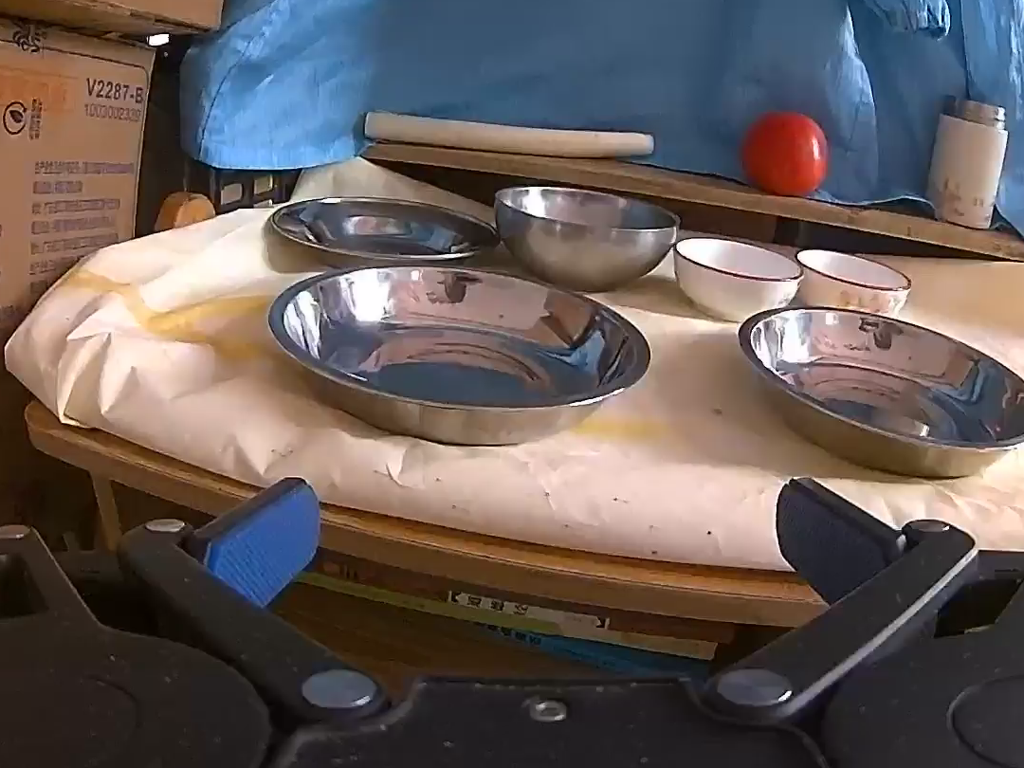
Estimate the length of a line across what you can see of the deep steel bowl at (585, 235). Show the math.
Physical size ≈ 11.0 cm
Edges: (496, 222), (665, 256)
Apparent size = sqrt((665 - 496)^2 + (256 - 222)^2) = 172 px
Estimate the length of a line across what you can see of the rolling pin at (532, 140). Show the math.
Physical size ≈ 23.8 cm
Edges: (363, 126), (652, 150)
Apparent size = sqrt((652 - 363)^2 + (150 - 126)^2) = 290 px
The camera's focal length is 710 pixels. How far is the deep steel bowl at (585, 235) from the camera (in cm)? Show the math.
Distance from the camera = focal length * physical size / apparent size = 710 * 11.0 / 172 = 45.4 cm
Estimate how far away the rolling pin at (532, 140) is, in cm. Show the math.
Distance from the camera = focal length * physical size / apparent size = 710 * 23.8 / 290 = 58.3 cm
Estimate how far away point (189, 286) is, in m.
0.327
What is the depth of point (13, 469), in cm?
28.0
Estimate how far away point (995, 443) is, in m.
0.250
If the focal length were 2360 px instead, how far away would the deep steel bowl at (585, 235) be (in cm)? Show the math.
Distance from the camera = focal length * physical size / apparent size = 2360 * 11.0 / 172 = 150.9 cm
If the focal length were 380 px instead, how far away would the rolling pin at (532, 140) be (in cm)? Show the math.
Distance from the camera = focal length * physical size / apparent size = 380 * 23.8 / 290 = 31.2 cm
